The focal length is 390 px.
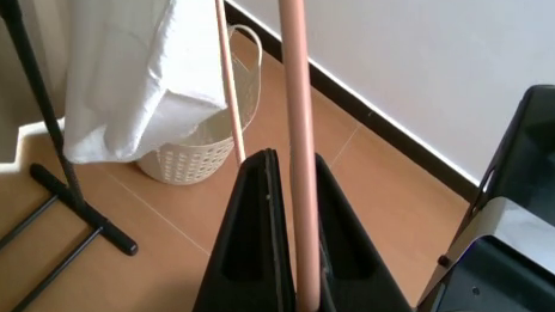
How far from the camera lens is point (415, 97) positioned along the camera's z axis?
147.4 cm

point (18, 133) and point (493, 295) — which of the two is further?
point (18, 133)

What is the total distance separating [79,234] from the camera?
1107mm

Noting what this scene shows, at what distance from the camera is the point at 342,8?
1393 millimetres

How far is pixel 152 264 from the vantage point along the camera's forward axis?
113.1cm

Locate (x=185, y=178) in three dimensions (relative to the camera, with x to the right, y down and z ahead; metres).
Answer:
(-0.287, 0.072, 1.206)

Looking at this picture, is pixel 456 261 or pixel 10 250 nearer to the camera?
pixel 456 261

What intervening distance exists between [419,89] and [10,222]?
139.9 cm

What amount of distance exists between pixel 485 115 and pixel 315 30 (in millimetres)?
666

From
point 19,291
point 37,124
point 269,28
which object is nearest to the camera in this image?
point 19,291

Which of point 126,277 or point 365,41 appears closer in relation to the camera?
point 126,277

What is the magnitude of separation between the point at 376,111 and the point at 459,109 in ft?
0.991

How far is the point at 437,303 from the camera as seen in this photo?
335 millimetres

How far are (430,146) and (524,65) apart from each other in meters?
0.456

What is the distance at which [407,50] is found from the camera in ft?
4.504

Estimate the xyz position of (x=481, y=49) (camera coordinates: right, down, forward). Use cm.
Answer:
(61.9, -32.3, 124.8)

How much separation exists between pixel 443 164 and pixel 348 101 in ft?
1.463

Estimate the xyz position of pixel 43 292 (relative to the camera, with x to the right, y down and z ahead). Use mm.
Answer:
(-641, 374, 1008)

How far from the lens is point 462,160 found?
1.556 meters

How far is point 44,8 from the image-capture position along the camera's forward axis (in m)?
0.943

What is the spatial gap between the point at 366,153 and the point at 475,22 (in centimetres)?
58.8

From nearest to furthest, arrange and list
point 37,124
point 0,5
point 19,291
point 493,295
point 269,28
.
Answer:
1. point 493,295
2. point 0,5
3. point 19,291
4. point 37,124
5. point 269,28

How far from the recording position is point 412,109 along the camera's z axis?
151.9 centimetres
